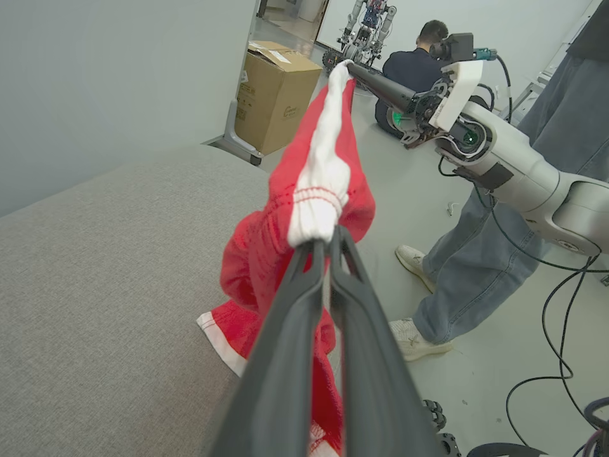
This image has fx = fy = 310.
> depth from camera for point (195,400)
It's roughly 31.7 centimetres from the lens.
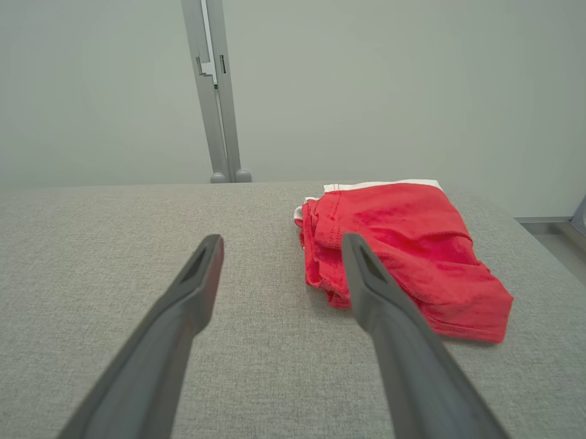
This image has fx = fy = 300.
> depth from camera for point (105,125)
It's roughly 59.5 centimetres from the lens.
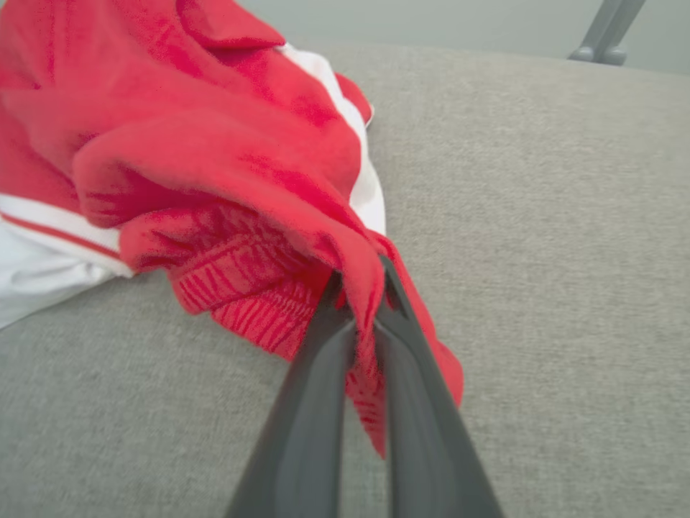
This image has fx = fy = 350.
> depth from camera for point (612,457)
It's roughly 12.7 centimetres from the lens.
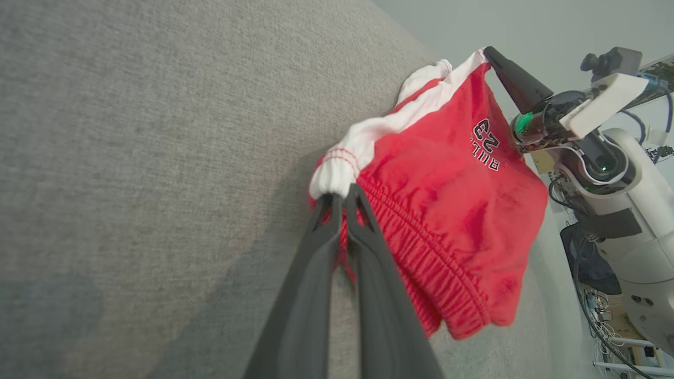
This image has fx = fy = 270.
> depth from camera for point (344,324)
It's roughly 11.7 centimetres from the lens.
